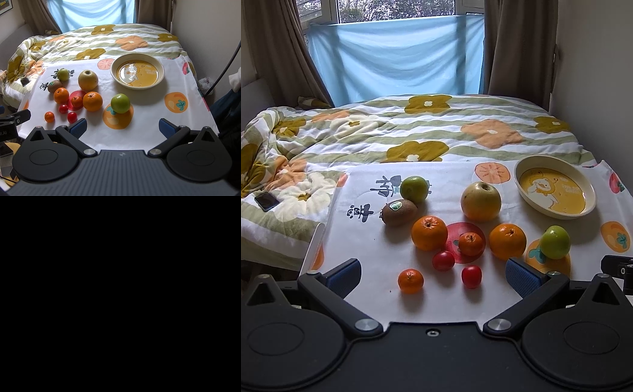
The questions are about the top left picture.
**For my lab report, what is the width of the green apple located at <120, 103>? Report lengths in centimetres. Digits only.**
5.3

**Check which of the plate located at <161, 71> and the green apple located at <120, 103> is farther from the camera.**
plate

